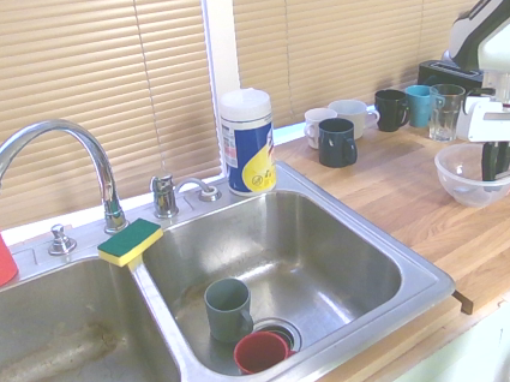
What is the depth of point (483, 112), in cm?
84.5
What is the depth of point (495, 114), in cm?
86.1
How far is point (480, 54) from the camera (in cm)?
76.1
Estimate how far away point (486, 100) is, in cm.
84.6
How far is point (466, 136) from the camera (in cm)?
84.7
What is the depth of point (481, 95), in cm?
85.8
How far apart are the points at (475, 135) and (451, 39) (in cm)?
18.3
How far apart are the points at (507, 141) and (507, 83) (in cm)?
11.9
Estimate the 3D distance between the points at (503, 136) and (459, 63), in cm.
18.9
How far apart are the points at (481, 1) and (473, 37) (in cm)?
5.5
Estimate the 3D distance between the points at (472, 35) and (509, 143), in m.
0.277
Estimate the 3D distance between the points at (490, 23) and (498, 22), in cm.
1.2
